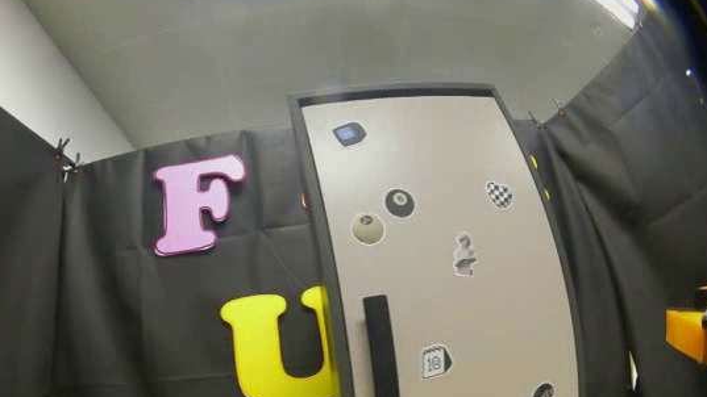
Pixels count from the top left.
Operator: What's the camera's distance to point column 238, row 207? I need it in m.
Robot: 1.077 m
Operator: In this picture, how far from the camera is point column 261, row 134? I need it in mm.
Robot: 1232 mm
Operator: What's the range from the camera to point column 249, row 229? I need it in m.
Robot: 1.036 m
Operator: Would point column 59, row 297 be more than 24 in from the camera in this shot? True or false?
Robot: true
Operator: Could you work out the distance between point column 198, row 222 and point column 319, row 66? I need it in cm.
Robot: 201.8 cm
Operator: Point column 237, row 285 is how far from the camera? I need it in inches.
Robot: 37.2 in
